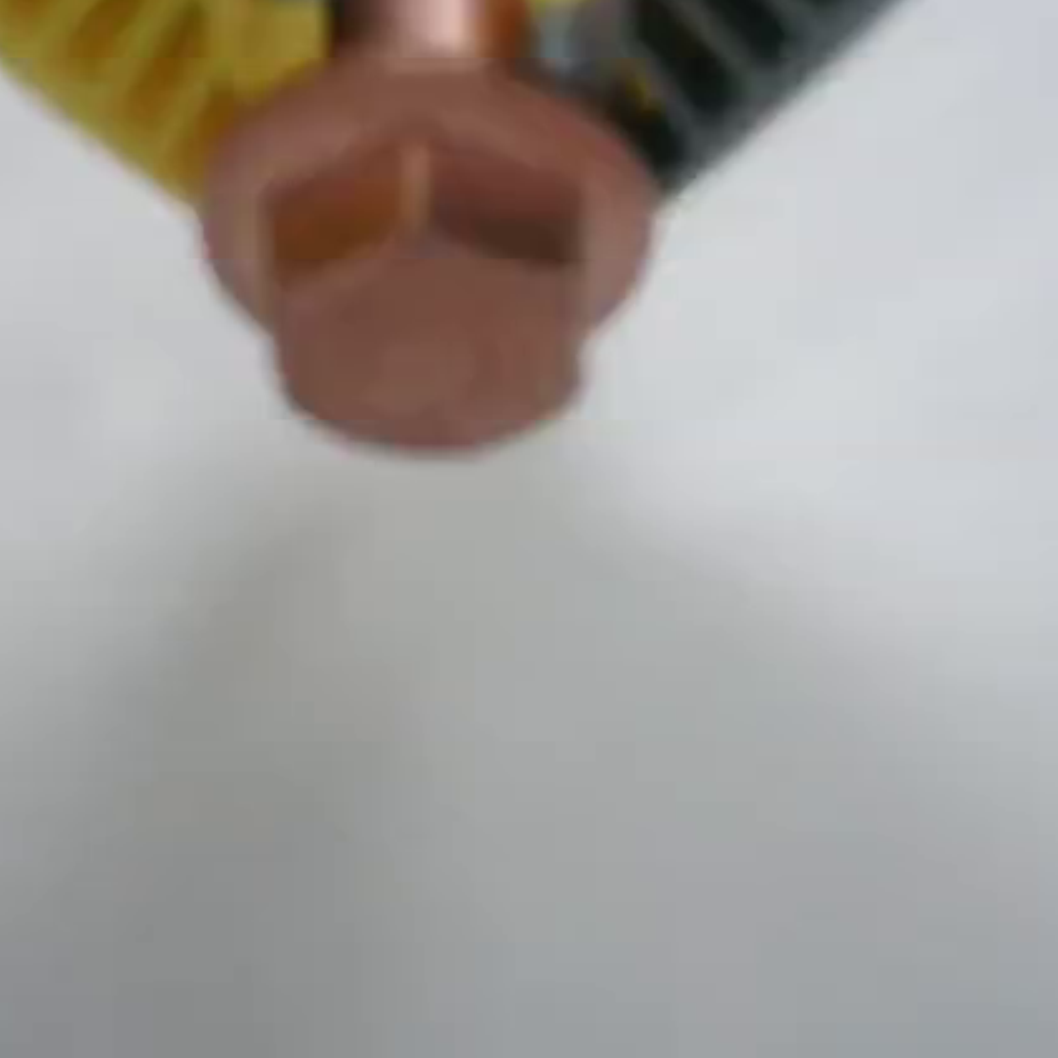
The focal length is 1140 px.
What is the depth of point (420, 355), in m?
0.07
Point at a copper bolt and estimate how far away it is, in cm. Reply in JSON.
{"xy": [423, 275], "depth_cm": 6.5}
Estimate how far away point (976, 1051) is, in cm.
17.8
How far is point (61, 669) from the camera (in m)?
0.17
